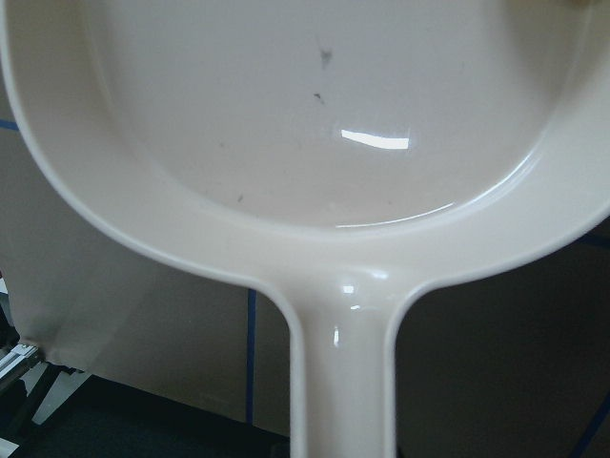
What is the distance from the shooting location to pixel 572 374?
44.5cm

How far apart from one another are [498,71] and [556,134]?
32 millimetres

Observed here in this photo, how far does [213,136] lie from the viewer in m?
0.178

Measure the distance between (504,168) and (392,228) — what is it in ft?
0.162

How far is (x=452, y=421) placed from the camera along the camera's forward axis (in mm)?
525

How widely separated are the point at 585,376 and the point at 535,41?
399 mm

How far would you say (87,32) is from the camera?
0.577 feet

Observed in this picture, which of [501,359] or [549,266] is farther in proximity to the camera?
[501,359]

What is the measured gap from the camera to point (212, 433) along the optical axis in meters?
0.661

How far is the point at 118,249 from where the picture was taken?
556 millimetres

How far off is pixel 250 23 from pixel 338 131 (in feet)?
0.174

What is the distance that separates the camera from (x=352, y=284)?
5.50 inches

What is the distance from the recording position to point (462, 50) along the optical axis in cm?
16.7

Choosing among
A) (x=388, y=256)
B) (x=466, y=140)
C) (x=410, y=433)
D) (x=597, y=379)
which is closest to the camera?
(x=388, y=256)

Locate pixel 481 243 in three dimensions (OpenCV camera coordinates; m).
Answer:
(0.059, 0.004, 0.147)

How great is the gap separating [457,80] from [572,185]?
57 millimetres

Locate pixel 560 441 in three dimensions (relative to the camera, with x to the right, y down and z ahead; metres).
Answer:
(0.281, 0.230, 0.484)

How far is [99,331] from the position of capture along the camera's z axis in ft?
2.104

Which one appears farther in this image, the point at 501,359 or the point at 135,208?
the point at 501,359

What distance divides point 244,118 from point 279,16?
4.0 cm

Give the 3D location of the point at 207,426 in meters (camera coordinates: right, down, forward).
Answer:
(-0.148, 0.293, 0.669)

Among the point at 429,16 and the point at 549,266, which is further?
the point at 549,266

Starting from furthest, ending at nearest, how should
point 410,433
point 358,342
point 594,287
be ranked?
1. point 410,433
2. point 594,287
3. point 358,342
